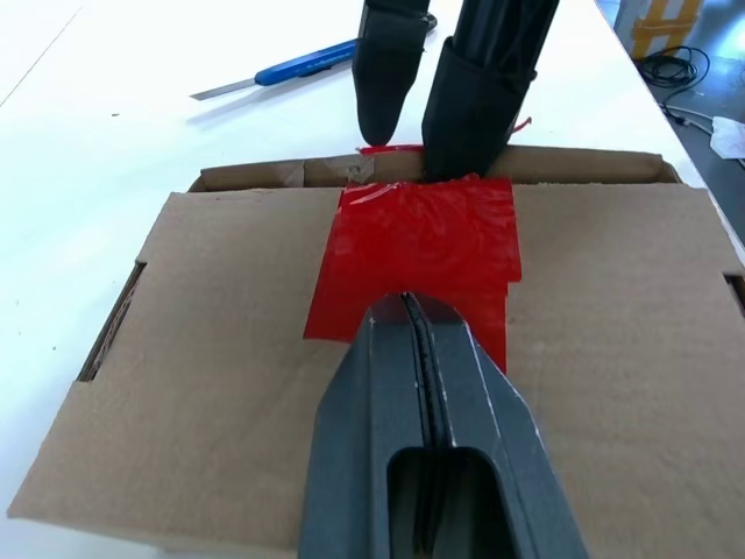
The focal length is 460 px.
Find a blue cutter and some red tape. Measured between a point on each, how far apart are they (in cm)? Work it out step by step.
Blue cutter: at (305, 66), depth ≈ 26.5 cm
Red tape: at (419, 250), depth ≈ 11.7 cm
Offset in the image plane ≈ 12.7 cm
Depth offset = 26.5 - 11.7 = 14.8 cm
Total distance = sqrt(offset in the image plane^2 + depth offset^2) = sqrt(12.7^2 + 14.8^2) = 19.5 cm
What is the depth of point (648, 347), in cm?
9.6
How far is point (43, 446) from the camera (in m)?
0.098
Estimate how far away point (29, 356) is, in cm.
16.6
